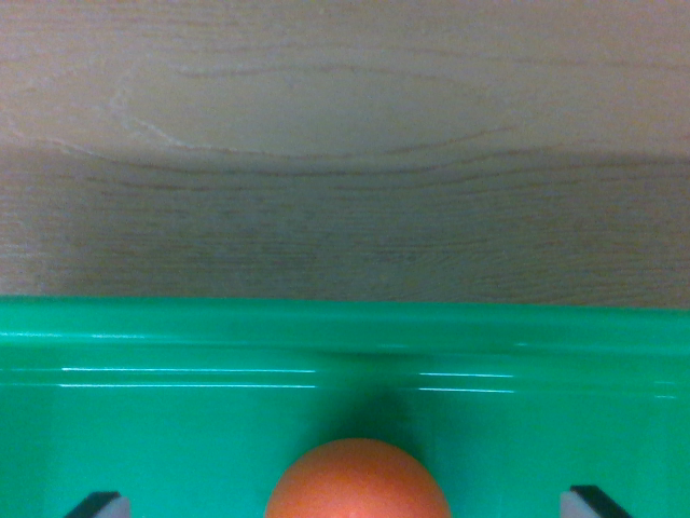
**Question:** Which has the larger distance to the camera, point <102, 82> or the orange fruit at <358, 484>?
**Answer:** Point <102, 82>

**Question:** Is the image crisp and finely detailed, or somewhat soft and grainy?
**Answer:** The image is somewhat soft and grainy.

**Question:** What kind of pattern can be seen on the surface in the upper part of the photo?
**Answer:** It has a wood-grain pattern of wavy lines.

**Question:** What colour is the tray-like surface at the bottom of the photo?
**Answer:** It is green.

